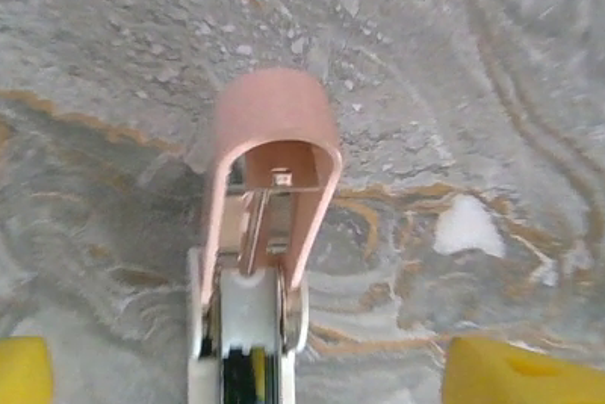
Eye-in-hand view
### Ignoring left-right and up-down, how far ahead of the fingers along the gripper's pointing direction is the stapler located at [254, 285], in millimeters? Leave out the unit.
42

